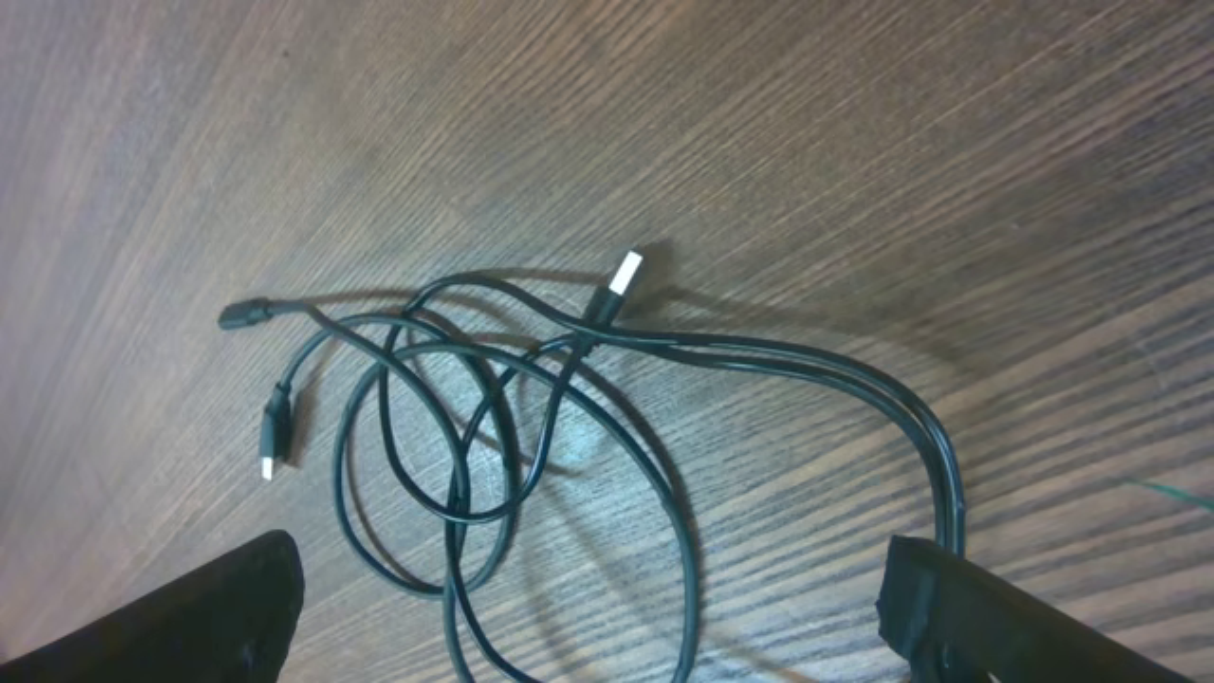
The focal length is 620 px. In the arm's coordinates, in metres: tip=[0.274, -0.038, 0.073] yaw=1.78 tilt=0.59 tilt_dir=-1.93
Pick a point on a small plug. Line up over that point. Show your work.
Small plug: pixel (275, 416)
Going straight down, the gripper lands at: (756, 435)
Gap right in the image ≈ -0.215 m
Gap up in the image ≈ -0.022 m (measured in the arm's xy plane; from this camera angle, the point appears above the landing spot)
Image right, in the arm's axes = (cos(yaw), sin(yaw)) = (cos(1.78), sin(1.78)) = (-0.208, 0.978)
Image up, in the arm's axes = (-sin(yaw), cos(yaw)) = (-0.978, -0.208)
Move = gap right × image right + gap up × image up = -0.215 × (-0.208, 0.978) + (-0.022) × (-0.978, -0.208) = (0.066, -0.206) m
Target = tip + move = (0.274, -0.038) + (0.066, -0.206) = (0.340, -0.244) m
Distance to move = √(0.066² + (-0.206)²) = 0.216 m
Already lined up (within 0.02 m)? 0.216 ≥ 0.02, so no
